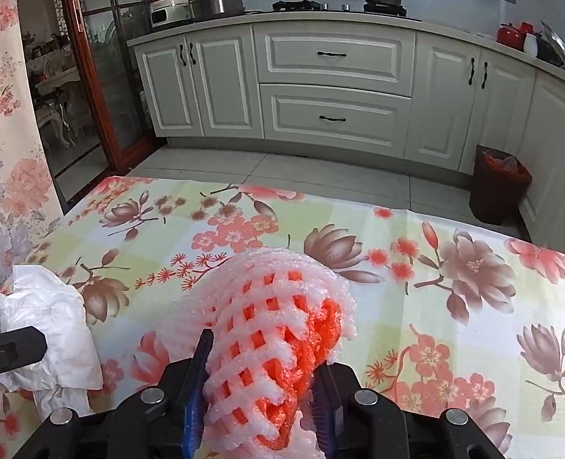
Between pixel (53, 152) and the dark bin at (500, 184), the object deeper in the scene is pixel (53, 152).
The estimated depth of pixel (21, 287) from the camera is 12.8 centimetres.
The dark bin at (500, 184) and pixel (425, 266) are 119.9 centimetres apart.
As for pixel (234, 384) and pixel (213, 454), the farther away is pixel (213, 454).
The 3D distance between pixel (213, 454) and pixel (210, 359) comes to 8.2 centimetres.
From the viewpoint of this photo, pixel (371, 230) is 25.3 centimetres away.
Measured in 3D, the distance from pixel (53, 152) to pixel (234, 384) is 306.3 centimetres.
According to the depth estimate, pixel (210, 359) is 9.3 centimetres from the camera.
